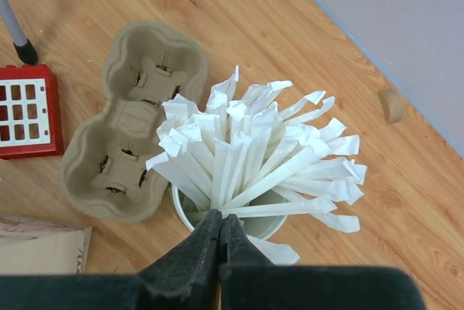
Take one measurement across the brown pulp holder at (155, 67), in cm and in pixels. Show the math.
Physical size: about 21.3 cm
Edge pixels: (97, 217), (170, 28)
Apparent size = sqrt((170 - 97)^2 + (217 - 28)^2) = 203 px
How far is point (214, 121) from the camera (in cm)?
20.0
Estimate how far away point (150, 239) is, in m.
0.40
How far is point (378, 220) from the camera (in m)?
0.47
